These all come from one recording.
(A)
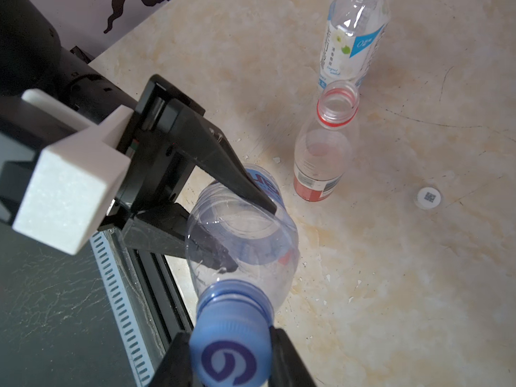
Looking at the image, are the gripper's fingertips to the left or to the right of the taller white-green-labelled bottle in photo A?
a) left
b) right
a
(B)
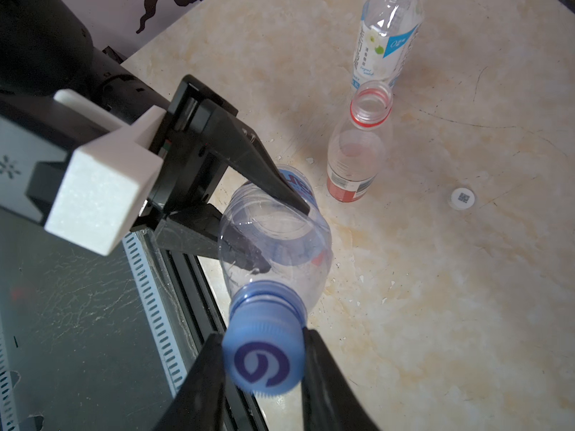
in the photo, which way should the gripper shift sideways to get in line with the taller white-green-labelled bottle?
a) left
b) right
b
